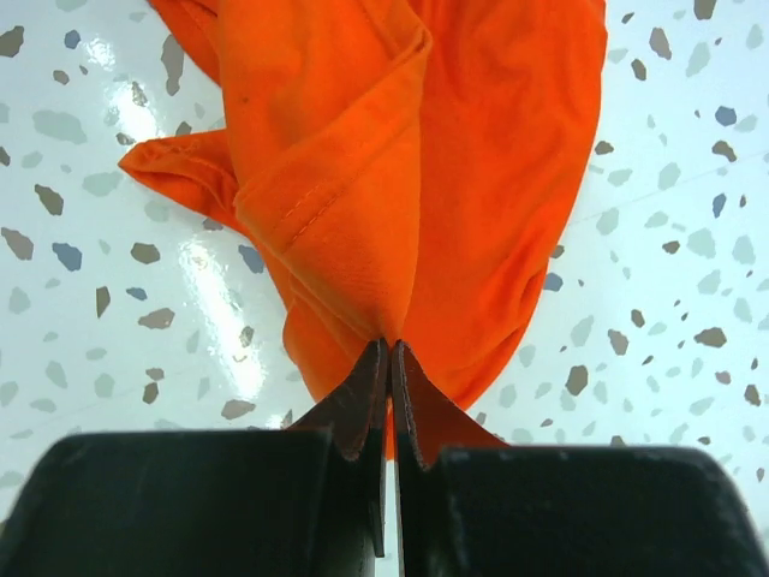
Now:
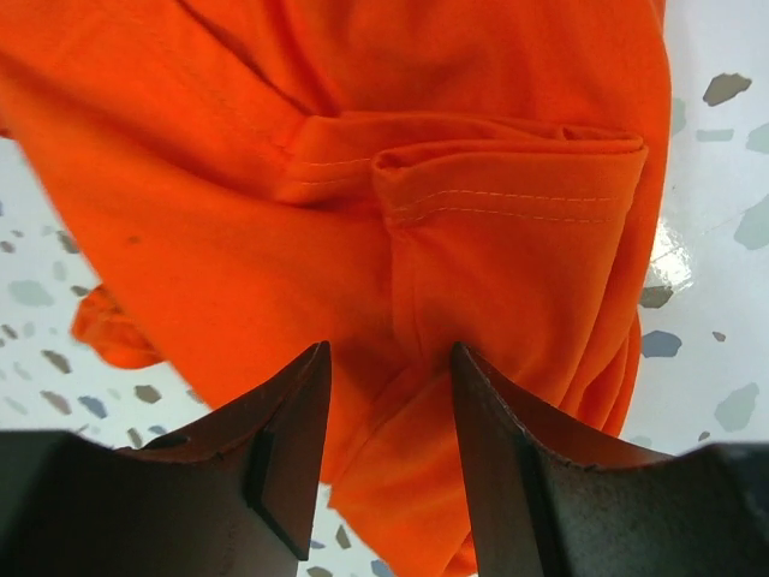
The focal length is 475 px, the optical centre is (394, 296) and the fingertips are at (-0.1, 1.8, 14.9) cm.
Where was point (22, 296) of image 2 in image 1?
[46, 127]
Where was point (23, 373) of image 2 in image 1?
out of view
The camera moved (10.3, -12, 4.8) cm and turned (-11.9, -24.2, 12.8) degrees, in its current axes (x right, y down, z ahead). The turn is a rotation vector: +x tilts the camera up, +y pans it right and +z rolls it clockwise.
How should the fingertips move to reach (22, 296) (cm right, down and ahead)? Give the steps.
Match in image 1: (46, 127)
Lens distortion: small
Without the rotation = (46, 127) rotated by (11.9, 24.2, -12.8) degrees = (245, 106)
Shift in x = 245 − 22 = 223 px
Pixels from centre = 245 − 394 = -149 px
Depth = (focal length × move right − pixels from centre × move ahead) ÷ shift = (475 × 10.3 − (-149) × 4.8) ÷ 223 = (4892.5 − (-715.2)) ÷ 223 = 5607.7 ÷ 223 = 25.1 cm
Right of the camera ≈ -20.0 cm
Down from the camera ≈ 0.0 cm
From the fingertips = (right, down, depth) − fingertips = (-20.0, 0.0, 25.1) − (-0.1, 1.8, 14.9) = (-19.9, -1.8, 10.2) cm
If I closed now, would that point be between the fingertips? no
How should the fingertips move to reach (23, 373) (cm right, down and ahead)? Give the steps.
Match in image 1: out of view, so can't triangulate
Estimated depth ≈ 27.3 cm
Right of the camera ≈ -21.7 cm
Down from the camera ≈ 4.5 cm
From the fingertips = (right, down, depth) − fingertips = (-21.7, 4.5, 27.3) − (-0.1, 1.8, 14.9) = (-21.6, 2.7, 12.4) cm
If I closed now, would that point be between the fingertips? no
